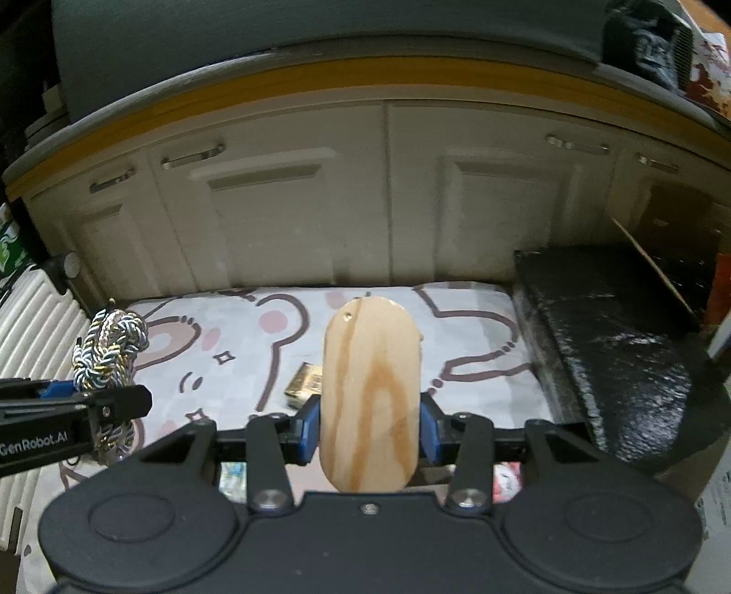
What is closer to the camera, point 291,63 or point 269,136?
point 291,63

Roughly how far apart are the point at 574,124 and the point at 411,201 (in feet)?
0.79

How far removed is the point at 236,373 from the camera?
40.4cm

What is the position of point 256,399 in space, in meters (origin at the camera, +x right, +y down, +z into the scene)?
(-0.139, 0.094, 0.382)

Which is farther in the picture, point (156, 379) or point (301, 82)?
point (156, 379)

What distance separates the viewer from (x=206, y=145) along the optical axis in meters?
0.33

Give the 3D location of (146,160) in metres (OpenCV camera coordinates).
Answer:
(-0.295, -0.209, 0.332)

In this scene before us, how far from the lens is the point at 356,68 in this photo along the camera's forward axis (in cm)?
27.0

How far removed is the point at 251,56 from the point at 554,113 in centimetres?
34.0

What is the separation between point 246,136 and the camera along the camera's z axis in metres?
0.33

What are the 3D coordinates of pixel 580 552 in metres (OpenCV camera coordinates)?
(0.033, 0.036, 0.036)

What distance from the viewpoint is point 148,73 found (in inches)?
8.25

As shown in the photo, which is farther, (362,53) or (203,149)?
(203,149)

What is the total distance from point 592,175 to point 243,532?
1.638ft

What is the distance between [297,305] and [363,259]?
115 millimetres

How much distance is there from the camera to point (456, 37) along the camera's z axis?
0.796 feet

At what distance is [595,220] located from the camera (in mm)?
401

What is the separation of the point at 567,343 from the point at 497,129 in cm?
25.8

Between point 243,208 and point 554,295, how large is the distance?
0.41 meters

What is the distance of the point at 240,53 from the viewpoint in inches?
9.03

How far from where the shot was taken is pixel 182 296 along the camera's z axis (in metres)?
0.50
